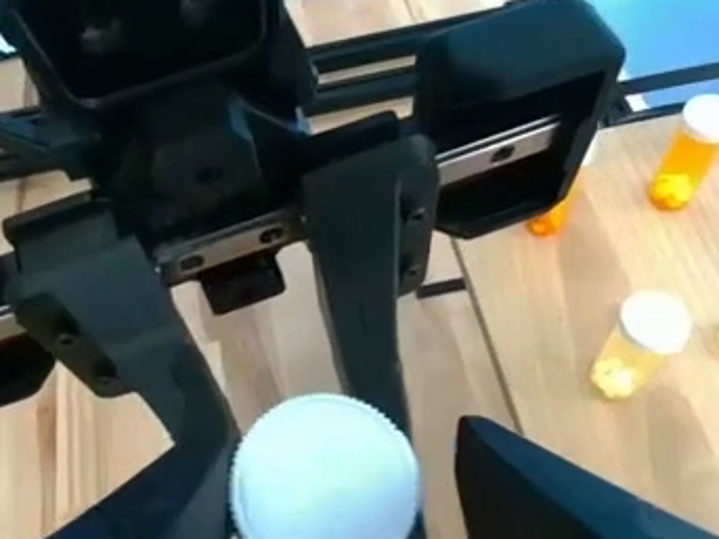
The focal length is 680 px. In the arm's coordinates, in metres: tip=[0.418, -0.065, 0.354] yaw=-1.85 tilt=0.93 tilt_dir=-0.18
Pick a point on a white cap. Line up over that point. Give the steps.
White cap: pixel (323, 493)
Going straight down, the gripper lands at: (357, 443)
Error right in the picture ≈ -0.005 m
Error up in the picture ≈ -0.013 m
Picture right, in the arm's axes = (cos(yaw), sin(yaw)) = (cos(-1.85), sin(-1.85)) = (-0.276, -0.961)
Picture up, in the arm's axes = (-sin(yaw), cos(yaw)) = (0.961, -0.276)
Move = error right · picture right + error up · picture up = -0.005 · (-0.276, -0.961) + (-0.013) · (0.961, -0.276) = (-0.011, 0.008) m
New position = tip + move = (0.418, -0.065) + (-0.011, 0.008) = (0.407, -0.057) m
Distance to move = √((-0.011)² + 0.008²) = 0.014 m
Lined up to begin with (within 0.02 m)? 0.014 < 0.02, so yes
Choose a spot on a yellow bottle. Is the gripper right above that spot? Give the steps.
Yellow bottle: pixel (713, 114)
Going straight down, the gripper lands at: (357, 443)
Error right in the picture ≈ 0.176 m
Error up in the picture ≈ 0.219 m
Picture right, in the arm's axes = (cos(yaw), sin(yaw)) = (cos(-1.85), sin(-1.85)) = (-0.276, -0.961)
Picture up, in the arm's axes = (-sin(yaw), cos(yaw)) = (0.961, -0.276)
Move = error right · picture right + error up · picture up = 0.176 · (-0.276, -0.961) + 0.219 · (0.961, -0.276) = (0.162, -0.230) m
New position = tip + move = (0.418, -0.065) + (0.162, -0.230) = (0.580, -0.295) m
Distance to move = √(0.162² + (-0.230)²) = 0.281 m
Lined up (within 0.02 m)? 0.281 ≥ 0.02, so no
